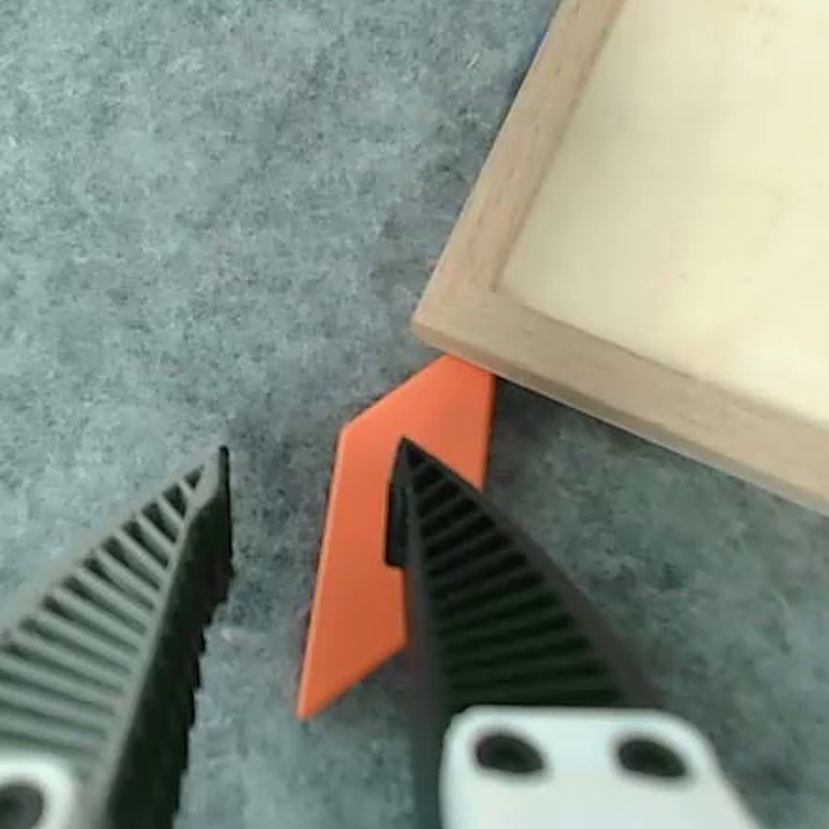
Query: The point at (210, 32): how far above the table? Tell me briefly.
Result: Measured up from the table, the point at (210, 32) is at 0.0 inches.
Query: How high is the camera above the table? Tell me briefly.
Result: The lens's height over the table is 6.1 inches.
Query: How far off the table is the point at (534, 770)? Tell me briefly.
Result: Measured up from the table, the point at (534, 770) is at 2.9 inches.
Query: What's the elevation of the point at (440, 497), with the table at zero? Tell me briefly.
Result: Relative to the table, the height of the point at (440, 497) is 1.4 inches.
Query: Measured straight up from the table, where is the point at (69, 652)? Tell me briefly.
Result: Measured up from the table, the point at (69, 652) is at 2.5 inches.
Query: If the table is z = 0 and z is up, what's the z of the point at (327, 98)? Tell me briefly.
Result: Measured up from the table, the point at (327, 98) is at 0.0 inches.
